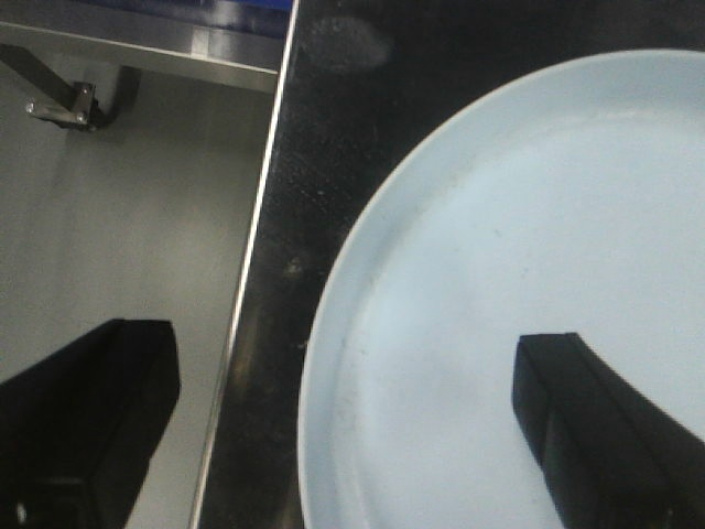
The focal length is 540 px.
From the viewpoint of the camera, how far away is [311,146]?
15.5 cm

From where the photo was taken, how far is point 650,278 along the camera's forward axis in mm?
154

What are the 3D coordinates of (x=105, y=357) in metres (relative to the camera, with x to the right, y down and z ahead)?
(-0.043, 0.022, 0.101)

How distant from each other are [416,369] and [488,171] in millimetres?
58

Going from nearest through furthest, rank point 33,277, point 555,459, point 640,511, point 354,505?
1. point 640,511
2. point 555,459
3. point 354,505
4. point 33,277

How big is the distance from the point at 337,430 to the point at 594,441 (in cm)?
7.0

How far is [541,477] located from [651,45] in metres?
0.128

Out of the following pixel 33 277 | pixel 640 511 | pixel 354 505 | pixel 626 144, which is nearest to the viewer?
pixel 640 511

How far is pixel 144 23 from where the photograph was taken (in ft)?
1.872

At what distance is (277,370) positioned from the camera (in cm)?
14.5

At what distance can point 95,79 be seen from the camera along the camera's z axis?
1.016m

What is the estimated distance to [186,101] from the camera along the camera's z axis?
1018 millimetres

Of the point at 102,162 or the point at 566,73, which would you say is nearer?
the point at 566,73

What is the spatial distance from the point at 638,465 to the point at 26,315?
3.439 ft

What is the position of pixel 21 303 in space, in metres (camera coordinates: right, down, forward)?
(-0.549, 0.110, 0.948)

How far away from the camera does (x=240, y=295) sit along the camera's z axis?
0.494 ft

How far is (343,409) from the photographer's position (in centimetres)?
14.2

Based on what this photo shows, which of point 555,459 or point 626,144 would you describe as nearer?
point 555,459

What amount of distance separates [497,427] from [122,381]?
0.316ft

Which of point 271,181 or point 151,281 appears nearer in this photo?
point 271,181

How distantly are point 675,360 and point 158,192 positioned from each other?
942 mm

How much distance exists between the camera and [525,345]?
112 millimetres

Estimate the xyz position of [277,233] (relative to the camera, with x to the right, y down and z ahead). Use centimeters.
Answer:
(-1.8, -0.2, 15.1)
